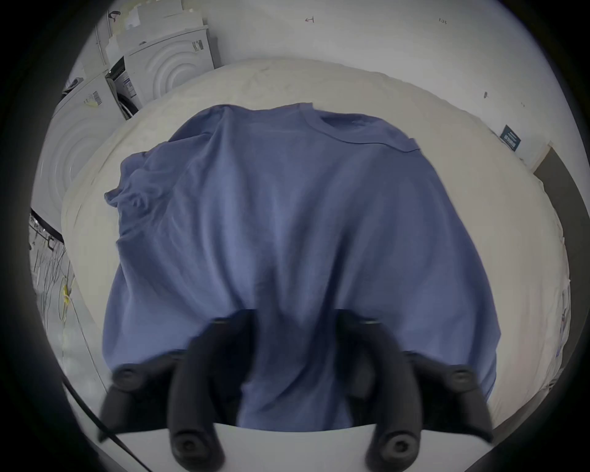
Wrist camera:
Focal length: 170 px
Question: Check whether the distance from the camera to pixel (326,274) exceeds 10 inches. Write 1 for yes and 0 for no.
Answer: 0

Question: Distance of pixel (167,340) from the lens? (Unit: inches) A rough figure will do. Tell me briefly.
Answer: The photo places pixel (167,340) at a depth of 5 inches.

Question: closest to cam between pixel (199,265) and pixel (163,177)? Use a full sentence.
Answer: For pixel (199,265) versus pixel (163,177), closer to the camera is pixel (199,265).

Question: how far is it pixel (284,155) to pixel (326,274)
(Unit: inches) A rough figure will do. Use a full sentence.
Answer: The segment joining pixel (284,155) and pixel (326,274) has a length of 6 inches.

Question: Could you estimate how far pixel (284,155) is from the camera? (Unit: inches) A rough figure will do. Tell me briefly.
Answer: The distance from the camera to pixel (284,155) is 8 inches.

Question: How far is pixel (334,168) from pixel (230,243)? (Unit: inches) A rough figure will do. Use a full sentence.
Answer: Measured in 3D, the distance from pixel (334,168) to pixel (230,243) is 5 inches.

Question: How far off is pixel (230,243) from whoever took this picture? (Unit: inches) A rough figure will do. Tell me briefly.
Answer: Pixel (230,243) is at a depth of 6 inches.

